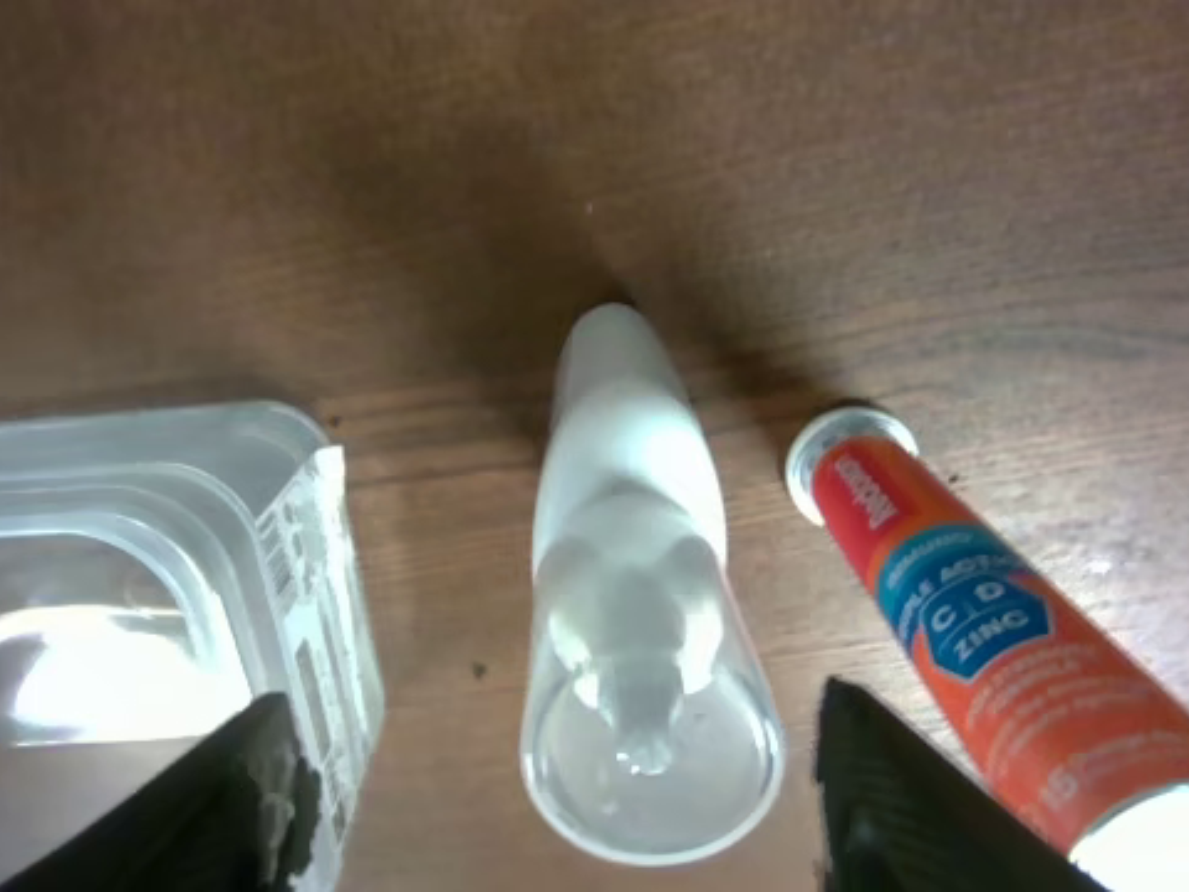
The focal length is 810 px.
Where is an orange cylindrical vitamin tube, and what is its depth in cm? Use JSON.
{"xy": [1096, 756], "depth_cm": 10.1}
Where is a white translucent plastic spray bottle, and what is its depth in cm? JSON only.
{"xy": [650, 722], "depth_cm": 9.3}
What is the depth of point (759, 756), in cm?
9.6
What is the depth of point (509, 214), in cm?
20.7
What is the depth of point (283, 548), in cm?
18.1
